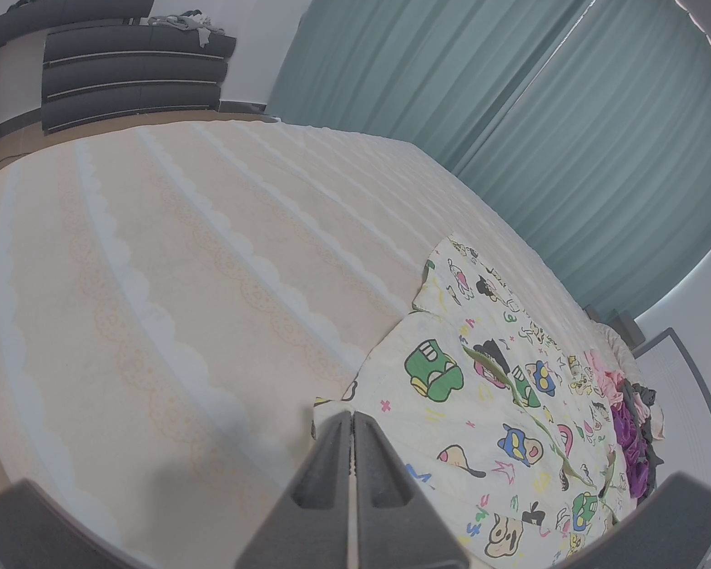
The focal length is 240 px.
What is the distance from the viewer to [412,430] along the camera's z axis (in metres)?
0.120

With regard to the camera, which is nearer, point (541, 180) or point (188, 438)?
point (188, 438)

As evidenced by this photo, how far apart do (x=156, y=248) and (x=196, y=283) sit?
0.131ft

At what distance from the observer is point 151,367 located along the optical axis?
0.277 feet

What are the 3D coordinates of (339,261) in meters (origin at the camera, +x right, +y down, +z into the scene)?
(-0.014, -0.020, 0.204)

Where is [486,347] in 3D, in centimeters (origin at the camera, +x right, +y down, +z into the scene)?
(13.4, 6.3, 21.8)

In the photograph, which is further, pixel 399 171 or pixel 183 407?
pixel 399 171

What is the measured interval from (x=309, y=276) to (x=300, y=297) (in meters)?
0.022

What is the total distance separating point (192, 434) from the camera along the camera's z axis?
7.7 cm

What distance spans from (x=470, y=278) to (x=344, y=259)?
0.668 ft

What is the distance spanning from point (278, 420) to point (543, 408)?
29.0 cm

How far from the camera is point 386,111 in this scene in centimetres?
139.6

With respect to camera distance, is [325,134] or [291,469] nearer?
[291,469]

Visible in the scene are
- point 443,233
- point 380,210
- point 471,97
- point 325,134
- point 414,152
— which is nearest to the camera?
point 380,210

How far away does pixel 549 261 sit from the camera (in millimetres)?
1322

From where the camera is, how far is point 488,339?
0.227 metres

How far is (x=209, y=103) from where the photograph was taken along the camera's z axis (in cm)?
130.8

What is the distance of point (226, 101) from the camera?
147.9 centimetres

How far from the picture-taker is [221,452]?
7.9cm

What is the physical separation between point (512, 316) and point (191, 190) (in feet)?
1.350

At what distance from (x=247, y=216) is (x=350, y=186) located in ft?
0.616

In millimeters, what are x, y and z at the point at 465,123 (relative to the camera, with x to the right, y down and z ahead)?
(675, -990, 1213)

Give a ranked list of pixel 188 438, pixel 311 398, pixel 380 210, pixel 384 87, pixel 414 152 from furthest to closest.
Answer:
pixel 384 87 → pixel 414 152 → pixel 380 210 → pixel 311 398 → pixel 188 438
